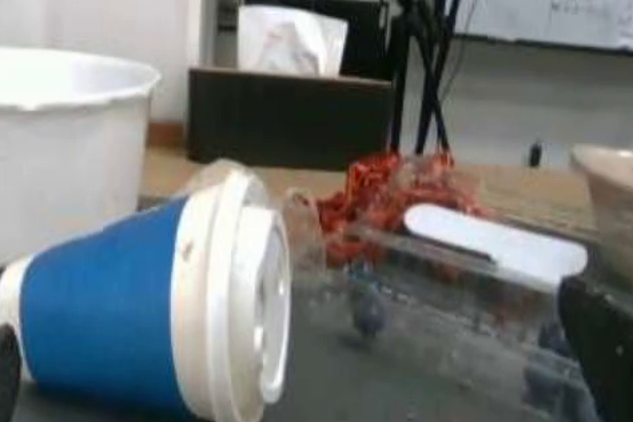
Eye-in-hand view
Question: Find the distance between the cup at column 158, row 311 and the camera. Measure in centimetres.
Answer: Depth: 25.5 cm.

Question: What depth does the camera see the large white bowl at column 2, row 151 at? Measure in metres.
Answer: Somewhere near 0.398 m.

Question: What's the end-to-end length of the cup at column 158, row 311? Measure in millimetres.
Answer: It measures roughly 119 mm.

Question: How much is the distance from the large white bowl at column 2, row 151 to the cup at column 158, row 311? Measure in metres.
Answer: Roughly 0.193 m in a straight line.

